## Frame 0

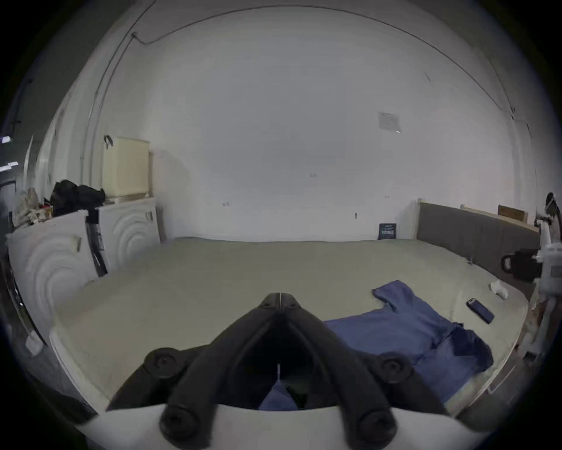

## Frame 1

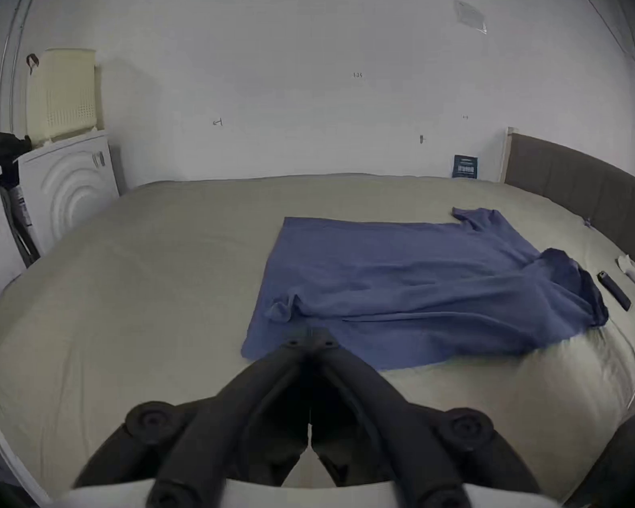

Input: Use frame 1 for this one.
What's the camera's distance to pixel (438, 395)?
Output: roughly 18.8 cm
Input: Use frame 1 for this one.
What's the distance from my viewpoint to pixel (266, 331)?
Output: roughly 26.3 cm
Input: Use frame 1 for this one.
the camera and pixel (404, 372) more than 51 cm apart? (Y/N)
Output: N
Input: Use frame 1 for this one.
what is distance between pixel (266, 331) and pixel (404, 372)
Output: roughly 16.5 cm
